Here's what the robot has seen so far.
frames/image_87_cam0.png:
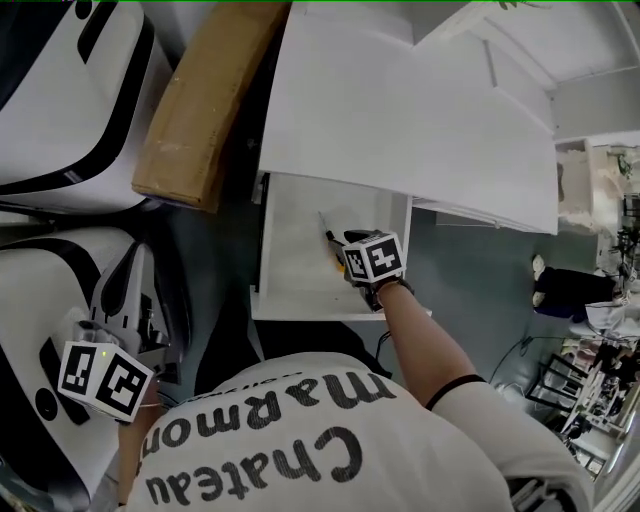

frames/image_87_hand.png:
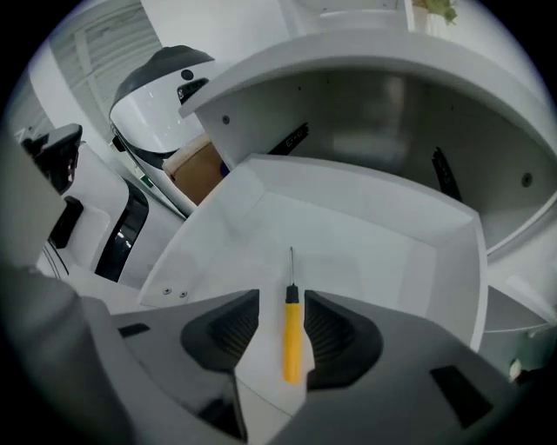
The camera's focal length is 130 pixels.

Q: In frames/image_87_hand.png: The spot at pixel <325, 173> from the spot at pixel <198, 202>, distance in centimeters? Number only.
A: 30.6
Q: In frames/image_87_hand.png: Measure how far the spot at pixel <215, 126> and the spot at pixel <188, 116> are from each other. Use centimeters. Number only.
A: 41.1
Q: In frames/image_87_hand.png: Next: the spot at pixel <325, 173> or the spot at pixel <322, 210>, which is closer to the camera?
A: spot at pixel <325, 173>
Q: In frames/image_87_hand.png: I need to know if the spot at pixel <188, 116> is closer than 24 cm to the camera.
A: No.
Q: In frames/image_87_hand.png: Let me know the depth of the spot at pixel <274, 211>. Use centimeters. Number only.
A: 23.1
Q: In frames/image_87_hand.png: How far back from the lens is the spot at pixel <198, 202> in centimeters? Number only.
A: 30.3
